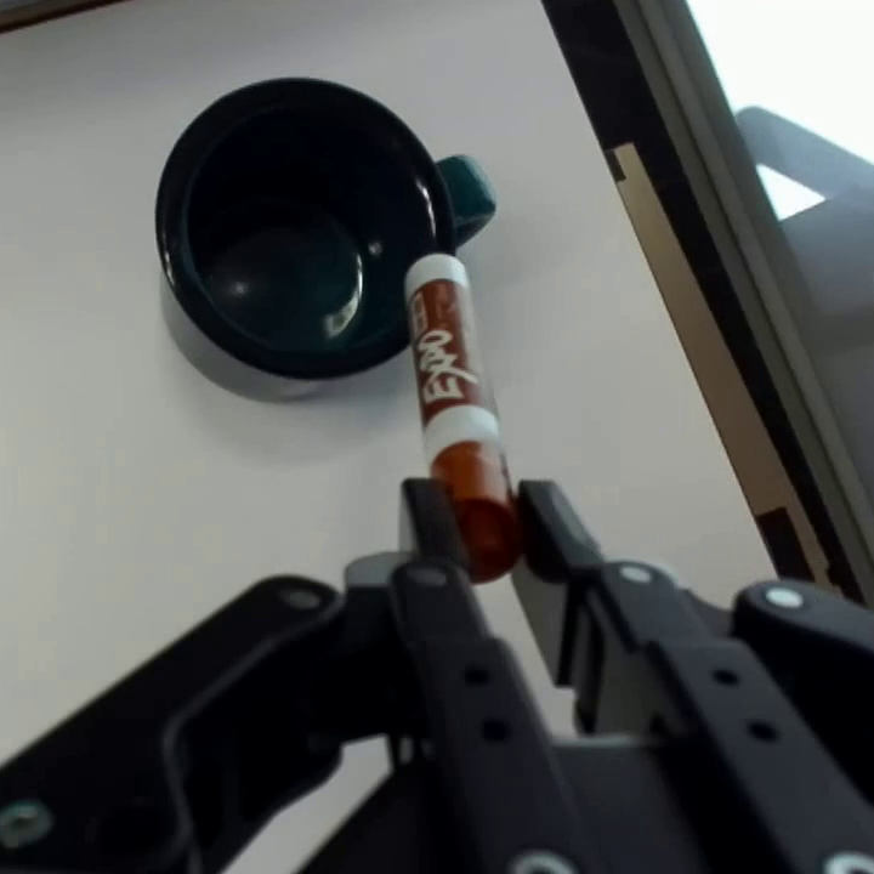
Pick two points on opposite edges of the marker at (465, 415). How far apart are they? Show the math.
Physical size ≈ 1.5 cm
Endpoints: (422, 425), (494, 410)
Size in the image = √((494 - 422)² + (425 - 410)²) = 74 px
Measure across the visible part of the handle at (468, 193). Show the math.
Physical size ≈ 3.0 cm
Endpoints: (459, 156), (479, 232)
Size in the image = √((479 - 459)² + (232 - 156)²) = 79 px
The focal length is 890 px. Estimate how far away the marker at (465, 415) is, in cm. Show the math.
Depth = focal length × physical size / size in the image = 890 × 1.5 / 74 = 18.0 cm
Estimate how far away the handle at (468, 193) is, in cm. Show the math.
Depth = focal length × physical size / size in the image = 890 × 3.0 / 79 = 33.8 cm
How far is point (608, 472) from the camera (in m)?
0.411
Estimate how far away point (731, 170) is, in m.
1.243
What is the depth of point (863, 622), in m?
0.117
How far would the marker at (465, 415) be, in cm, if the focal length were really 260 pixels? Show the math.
Depth = focal length × physical size / size in the image = 260 × 1.5 / 74 = 5.3 cm
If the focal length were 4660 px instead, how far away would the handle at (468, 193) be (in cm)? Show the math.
Depth = focal length × physical size / size in the image = 4660 × 3.0 / 79 = 177.0 cm
